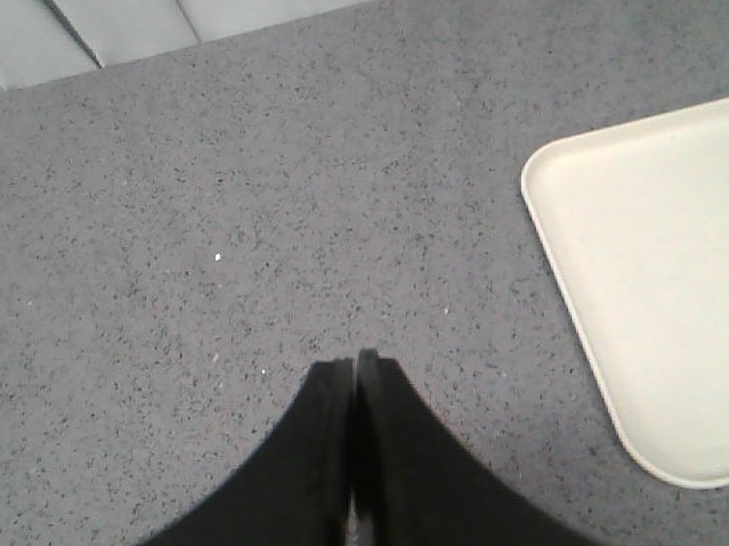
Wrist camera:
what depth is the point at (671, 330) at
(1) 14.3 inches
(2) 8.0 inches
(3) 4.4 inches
(1)
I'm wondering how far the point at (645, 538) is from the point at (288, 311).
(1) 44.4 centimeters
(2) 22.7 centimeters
(2)
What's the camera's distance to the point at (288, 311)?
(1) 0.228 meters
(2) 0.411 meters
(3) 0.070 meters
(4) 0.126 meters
(2)
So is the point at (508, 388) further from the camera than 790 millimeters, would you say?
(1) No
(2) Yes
(1)
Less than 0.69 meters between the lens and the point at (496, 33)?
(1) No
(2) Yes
(2)
